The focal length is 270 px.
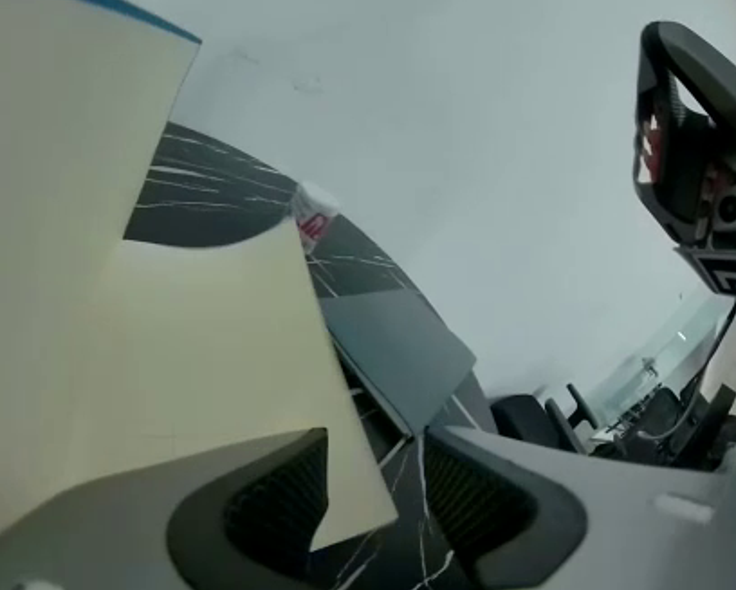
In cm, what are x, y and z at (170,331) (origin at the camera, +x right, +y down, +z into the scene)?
(-12.6, 2.2, 15.3)

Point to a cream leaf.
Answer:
(82, 276)

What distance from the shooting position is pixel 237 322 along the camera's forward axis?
0.627 feet

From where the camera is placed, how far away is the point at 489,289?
756 mm

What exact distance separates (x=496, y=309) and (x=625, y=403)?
5.751 ft

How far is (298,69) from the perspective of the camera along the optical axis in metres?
0.43

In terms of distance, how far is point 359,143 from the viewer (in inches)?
20.69

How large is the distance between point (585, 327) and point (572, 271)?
0.33 m

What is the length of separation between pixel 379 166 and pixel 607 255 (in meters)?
0.81

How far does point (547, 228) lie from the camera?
25.99 inches

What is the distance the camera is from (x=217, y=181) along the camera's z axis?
1.127 ft

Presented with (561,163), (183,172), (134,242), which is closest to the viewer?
(134,242)

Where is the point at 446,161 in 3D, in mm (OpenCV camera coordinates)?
(172, -299, 556)

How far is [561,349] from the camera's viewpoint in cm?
95.2

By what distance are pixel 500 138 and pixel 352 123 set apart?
0.33m

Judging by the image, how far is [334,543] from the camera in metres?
0.12

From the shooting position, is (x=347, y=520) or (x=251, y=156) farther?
(x=251, y=156)

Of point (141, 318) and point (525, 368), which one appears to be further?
point (525, 368)
